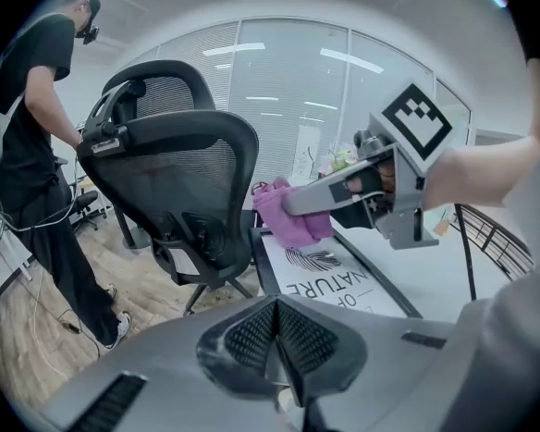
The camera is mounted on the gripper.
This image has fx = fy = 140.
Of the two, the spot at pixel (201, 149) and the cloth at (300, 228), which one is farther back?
The spot at pixel (201, 149)

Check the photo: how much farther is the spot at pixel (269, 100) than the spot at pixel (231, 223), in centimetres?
77.4 cm

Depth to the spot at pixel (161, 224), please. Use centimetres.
46.9 cm

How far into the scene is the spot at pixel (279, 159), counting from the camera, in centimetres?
141.1 cm

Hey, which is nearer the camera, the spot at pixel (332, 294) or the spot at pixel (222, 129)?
The spot at pixel (332, 294)

